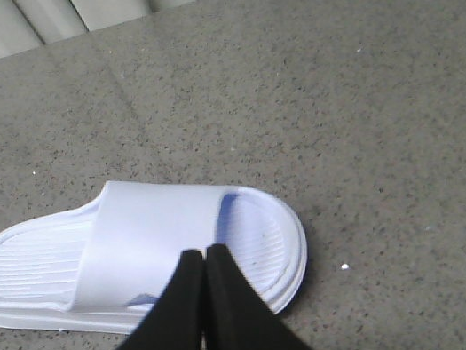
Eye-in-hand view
Is the arm lined up on the slipper at <89, 267>, give or take 4.7 centimeters? Write 1 for yes and 0 for no.
0
what's the forward distance to the slipper at <89, 267> from the fingertips along the gripper's axis
approx. 11.2 centimeters
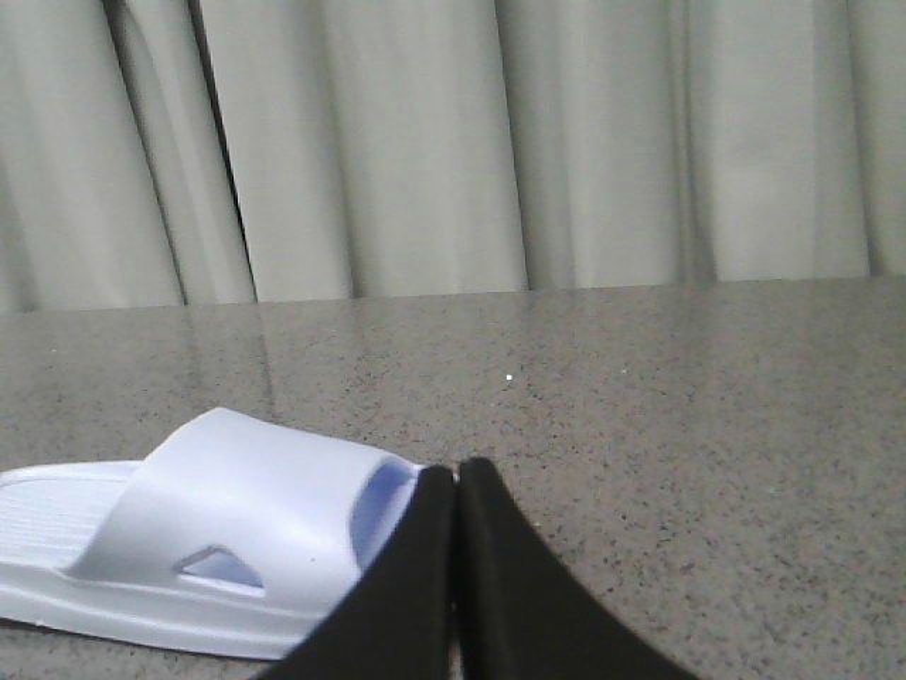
what's the forward distance to the slipper at <221, 544> from the fingertips along the gripper's axis
approx. 9.4 centimeters
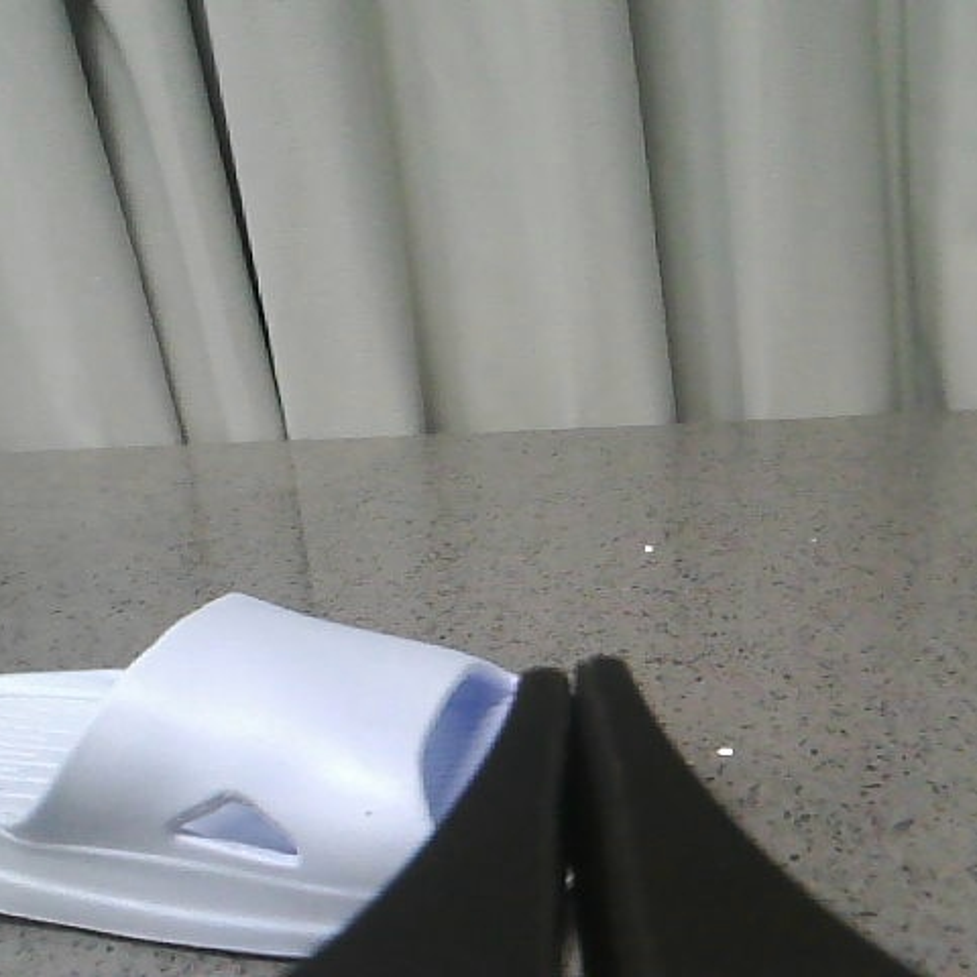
what's the forward distance to the slipper at <222, 794> from the fingertips along the gripper's axis
approx. 9.4 centimeters
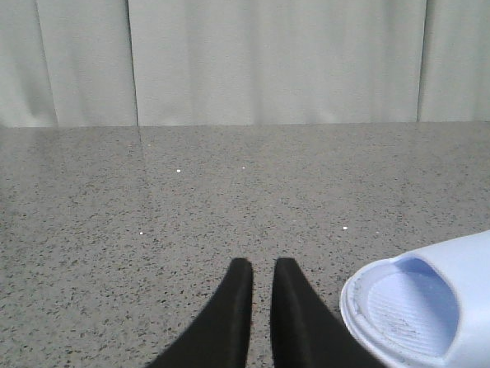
what's the forward distance to the slipper at <438, 311> from the fingertips along the gripper's axis
approx. 8.1 centimeters
